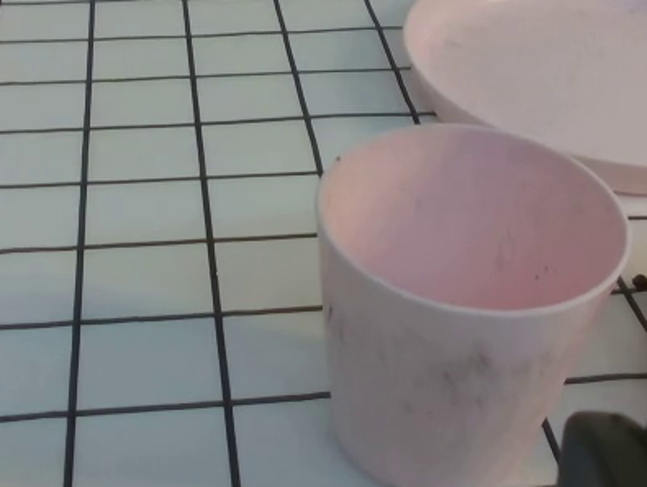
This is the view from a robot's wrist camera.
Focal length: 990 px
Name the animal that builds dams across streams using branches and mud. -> the beaver
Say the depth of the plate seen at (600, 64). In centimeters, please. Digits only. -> 49.9
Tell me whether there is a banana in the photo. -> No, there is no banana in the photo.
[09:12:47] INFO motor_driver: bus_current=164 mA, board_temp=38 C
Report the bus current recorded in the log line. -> The bus current recorded is 164 mA.
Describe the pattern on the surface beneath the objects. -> black grid lines on white
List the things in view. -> A pink cup, a pink plate or shallow dish, a white surface with dark grid lines, and a dark object at the lower right edge are in view.
